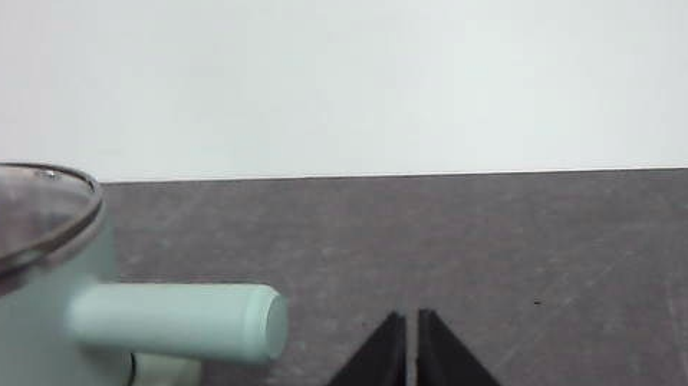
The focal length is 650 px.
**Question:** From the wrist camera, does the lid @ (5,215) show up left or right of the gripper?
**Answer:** Left.

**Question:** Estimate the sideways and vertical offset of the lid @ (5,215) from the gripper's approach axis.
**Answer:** 199 mm left, then 61 mm down.

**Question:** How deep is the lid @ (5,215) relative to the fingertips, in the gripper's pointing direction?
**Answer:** 190 mm.

